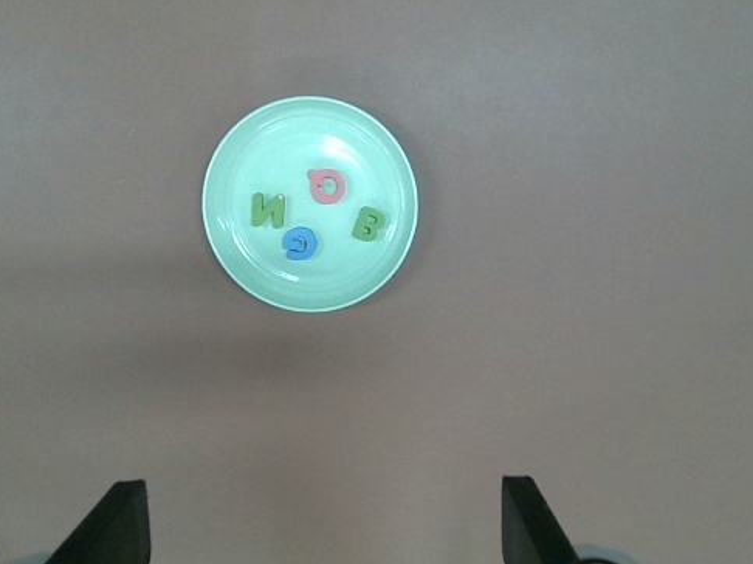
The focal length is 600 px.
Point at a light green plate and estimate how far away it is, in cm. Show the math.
Position in the image: (310, 206)
Edge pixels: (203, 204), (417, 204)
Size in pixels = 417 - 203 = 214 px
Physical size ~ 19.8 cm
Depth = focal length * physical size / size in pixels = 600 * 19.8 / 214 = 55.5 cm
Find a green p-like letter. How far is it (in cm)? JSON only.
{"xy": [273, 209], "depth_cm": 57.2}
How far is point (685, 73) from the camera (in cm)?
54.8
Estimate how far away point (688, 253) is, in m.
0.58
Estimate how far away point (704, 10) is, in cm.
53.8
